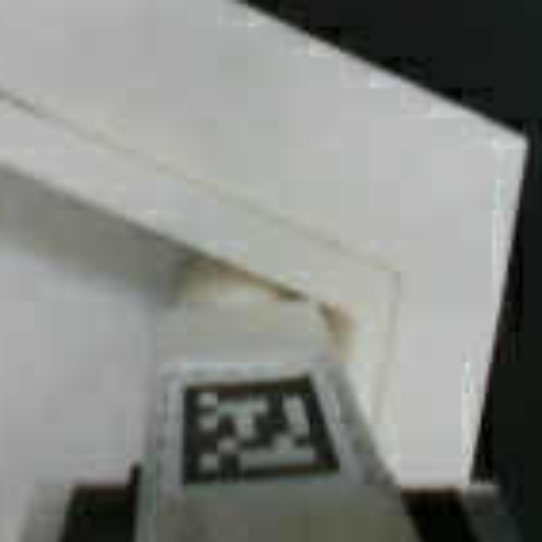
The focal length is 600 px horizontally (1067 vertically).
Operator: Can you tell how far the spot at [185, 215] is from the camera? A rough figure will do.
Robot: It's about 4 in away.
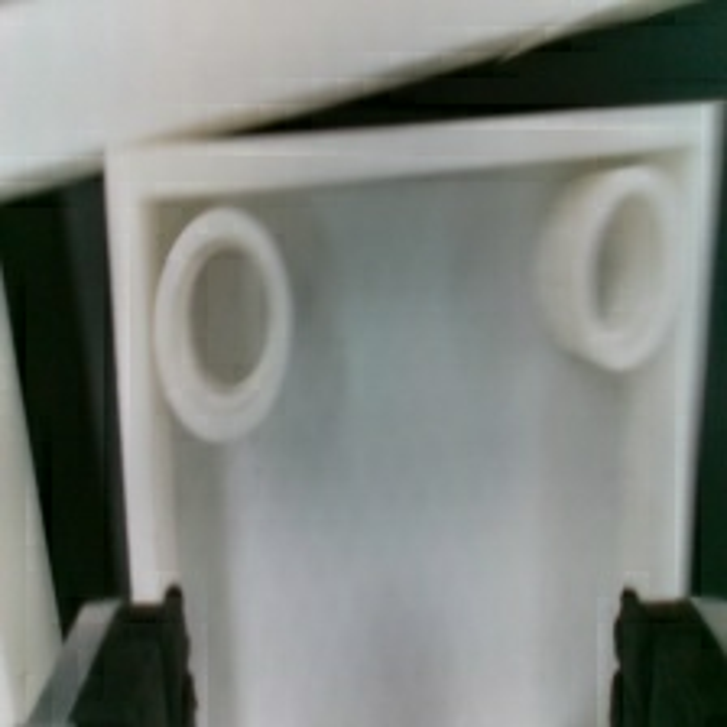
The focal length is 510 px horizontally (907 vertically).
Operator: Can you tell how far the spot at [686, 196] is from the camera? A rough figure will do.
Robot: It's about 7 in away.
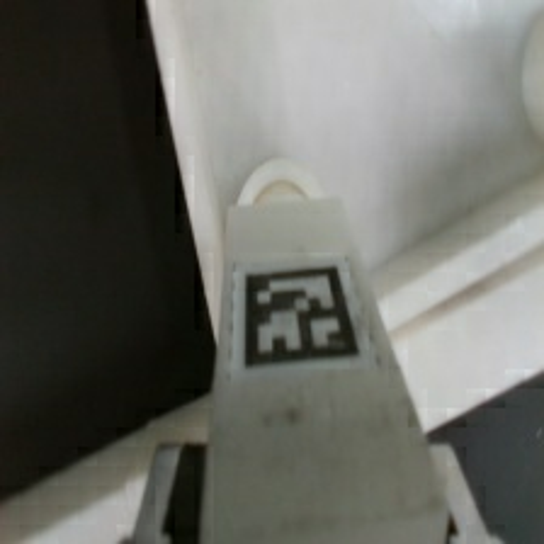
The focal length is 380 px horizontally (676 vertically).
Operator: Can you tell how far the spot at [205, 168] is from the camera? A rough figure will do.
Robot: It's about 5 in away.
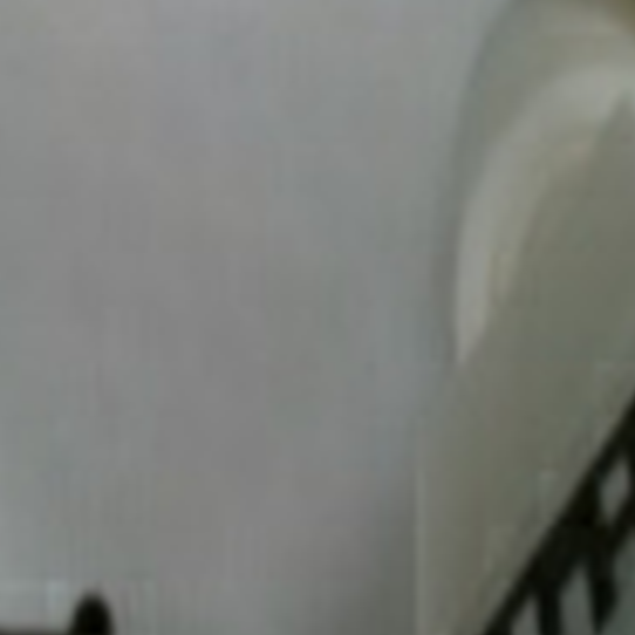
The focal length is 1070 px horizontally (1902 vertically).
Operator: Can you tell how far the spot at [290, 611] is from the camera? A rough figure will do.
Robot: It's about 7 in away.
